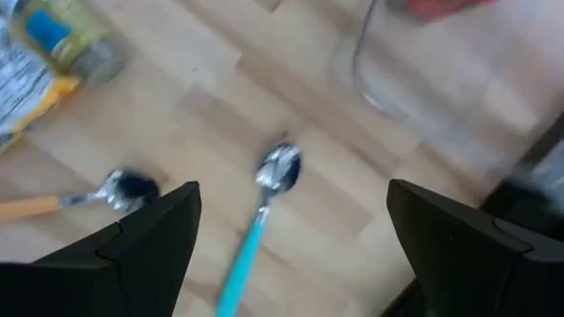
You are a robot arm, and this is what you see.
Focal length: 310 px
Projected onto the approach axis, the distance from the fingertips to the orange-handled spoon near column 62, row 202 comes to 0.15 m.
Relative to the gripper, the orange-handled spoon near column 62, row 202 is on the left.
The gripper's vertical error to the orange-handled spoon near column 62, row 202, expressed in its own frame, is 0.09 m down.
